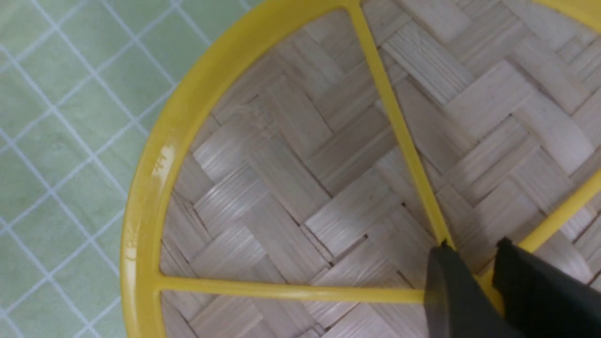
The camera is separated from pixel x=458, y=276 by 0.09 meters.
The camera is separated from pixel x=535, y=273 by 0.09 meters.
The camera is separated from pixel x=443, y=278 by 0.09 meters.
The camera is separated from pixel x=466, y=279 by 0.09 meters.
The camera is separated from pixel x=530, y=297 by 0.09 meters.
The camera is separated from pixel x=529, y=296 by 0.09 meters.
